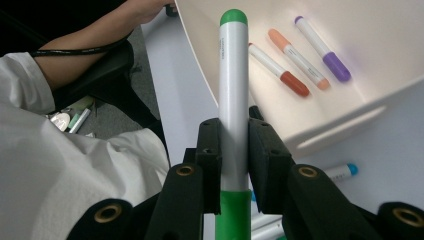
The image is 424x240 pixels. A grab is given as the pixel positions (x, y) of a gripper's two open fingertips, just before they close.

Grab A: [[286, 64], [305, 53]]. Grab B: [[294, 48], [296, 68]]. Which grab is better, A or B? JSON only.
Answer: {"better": "A", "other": "too_narrow"}

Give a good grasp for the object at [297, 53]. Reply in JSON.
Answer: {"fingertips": [[285, 65], [306, 50]]}

